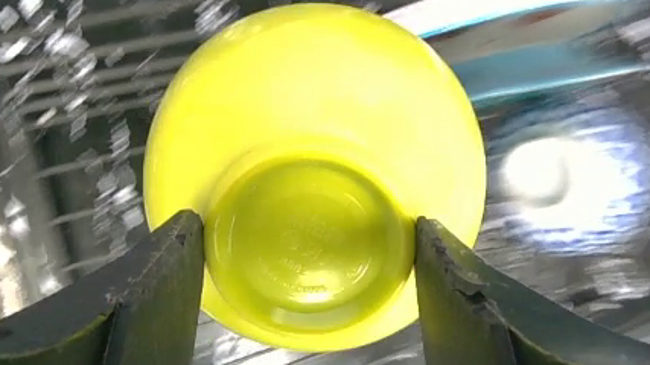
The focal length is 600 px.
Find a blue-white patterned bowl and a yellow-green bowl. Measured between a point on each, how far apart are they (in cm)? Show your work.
Blue-white patterned bowl: pixel (579, 168), depth ≈ 37.3 cm
Yellow-green bowl: pixel (314, 130), depth ≈ 14.7 cm
Difference across the image ≈ 16.5 cm
Depth difference = 37.3 - 14.7 = 22.6 cm
Straight-line distance = √(difference across the image² + depth difference²) = √(16.5² + 22.6²) = 28.0 cm
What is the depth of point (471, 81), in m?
0.268
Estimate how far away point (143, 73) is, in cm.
40.7
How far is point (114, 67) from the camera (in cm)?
40.1
